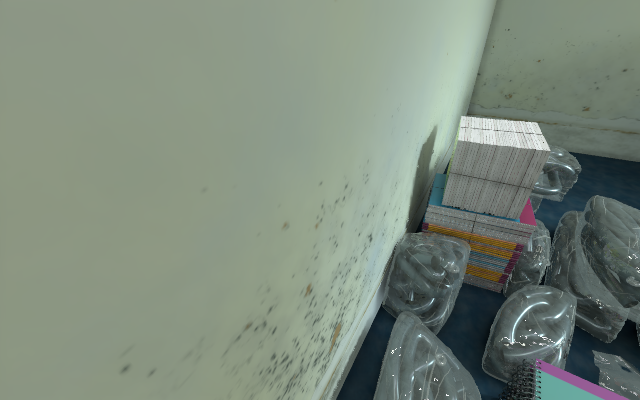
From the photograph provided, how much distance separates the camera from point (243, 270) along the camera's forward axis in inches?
8.78

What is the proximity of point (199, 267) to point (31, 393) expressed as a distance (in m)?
0.087

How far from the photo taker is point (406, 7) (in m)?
0.377

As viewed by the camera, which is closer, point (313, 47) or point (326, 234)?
point (313, 47)

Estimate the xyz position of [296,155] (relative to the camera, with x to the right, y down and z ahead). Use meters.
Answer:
(-0.021, -0.040, 0.244)

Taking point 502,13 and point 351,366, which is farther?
point 502,13

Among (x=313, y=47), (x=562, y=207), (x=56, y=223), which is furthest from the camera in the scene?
(x=562, y=207)

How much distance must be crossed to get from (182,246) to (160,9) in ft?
0.400

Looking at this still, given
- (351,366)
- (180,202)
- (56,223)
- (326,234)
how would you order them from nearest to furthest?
(56,223)
(180,202)
(326,234)
(351,366)

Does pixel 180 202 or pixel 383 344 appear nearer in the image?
pixel 180 202

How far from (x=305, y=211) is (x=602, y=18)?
1.989 metres

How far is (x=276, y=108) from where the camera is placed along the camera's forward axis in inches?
8.06

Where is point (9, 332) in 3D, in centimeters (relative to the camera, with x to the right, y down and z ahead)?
(-12.2, 5.2, 10.7)

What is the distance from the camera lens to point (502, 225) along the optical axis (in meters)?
0.770

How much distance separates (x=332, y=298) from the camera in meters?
0.441

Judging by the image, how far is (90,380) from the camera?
0.139 m

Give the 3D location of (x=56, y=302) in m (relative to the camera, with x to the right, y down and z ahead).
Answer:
(-0.114, 0.044, 0.118)

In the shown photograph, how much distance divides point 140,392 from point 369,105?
35.4 centimetres

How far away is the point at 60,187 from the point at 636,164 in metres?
2.357

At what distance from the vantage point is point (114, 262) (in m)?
0.134

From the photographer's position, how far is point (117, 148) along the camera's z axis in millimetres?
122

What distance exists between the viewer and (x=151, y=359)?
16.8 cm

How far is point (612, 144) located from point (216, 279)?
2.257 metres
